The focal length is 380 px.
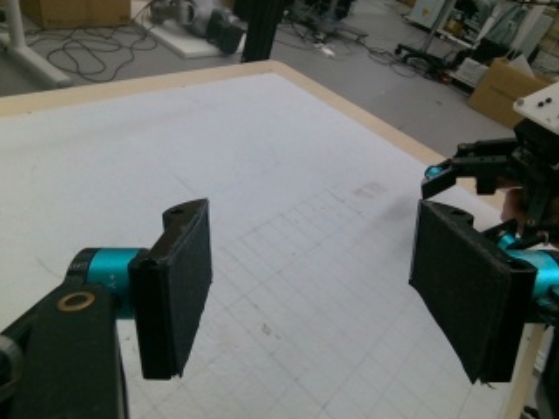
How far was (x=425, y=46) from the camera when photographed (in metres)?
3.63

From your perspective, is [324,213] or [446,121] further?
[446,121]

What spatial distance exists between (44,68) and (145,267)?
189.6cm

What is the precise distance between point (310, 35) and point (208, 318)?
3.33 meters

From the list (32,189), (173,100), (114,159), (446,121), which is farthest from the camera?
(446,121)

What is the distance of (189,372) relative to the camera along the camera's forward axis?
240 millimetres

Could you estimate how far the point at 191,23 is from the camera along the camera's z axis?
2.40m

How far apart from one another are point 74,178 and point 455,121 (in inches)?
105.57

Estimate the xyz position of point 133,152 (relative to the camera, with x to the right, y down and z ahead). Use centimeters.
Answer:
(-15.1, -5.9, 39.1)

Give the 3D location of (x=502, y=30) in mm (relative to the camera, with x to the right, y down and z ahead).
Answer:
(1823, -1467, 3093)

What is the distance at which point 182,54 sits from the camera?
2210 millimetres

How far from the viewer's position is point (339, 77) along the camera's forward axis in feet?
8.62

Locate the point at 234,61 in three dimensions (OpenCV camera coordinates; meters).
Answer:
(-0.275, -0.911, 2.332)

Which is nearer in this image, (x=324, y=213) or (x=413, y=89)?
(x=324, y=213)

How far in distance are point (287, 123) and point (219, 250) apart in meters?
0.27

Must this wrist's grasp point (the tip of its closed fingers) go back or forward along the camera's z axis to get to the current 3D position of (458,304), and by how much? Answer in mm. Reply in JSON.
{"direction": "back", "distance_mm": 32}

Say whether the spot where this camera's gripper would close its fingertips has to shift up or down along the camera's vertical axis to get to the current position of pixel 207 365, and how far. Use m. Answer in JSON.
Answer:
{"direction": "down", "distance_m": 0.094}

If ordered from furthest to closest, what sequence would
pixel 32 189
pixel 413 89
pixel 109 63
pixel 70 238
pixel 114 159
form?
pixel 413 89 > pixel 109 63 > pixel 114 159 > pixel 32 189 > pixel 70 238

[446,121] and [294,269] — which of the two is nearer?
[294,269]

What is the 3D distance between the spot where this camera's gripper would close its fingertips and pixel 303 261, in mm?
232

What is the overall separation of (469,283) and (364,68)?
3106mm

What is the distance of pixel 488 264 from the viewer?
0.07m

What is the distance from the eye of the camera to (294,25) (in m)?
3.31

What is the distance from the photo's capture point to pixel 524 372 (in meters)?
0.32

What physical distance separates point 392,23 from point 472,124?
2246 millimetres

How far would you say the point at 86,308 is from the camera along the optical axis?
0.209 feet

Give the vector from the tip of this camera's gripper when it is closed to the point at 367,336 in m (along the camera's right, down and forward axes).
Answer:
(0.061, 0.093, 0.186)
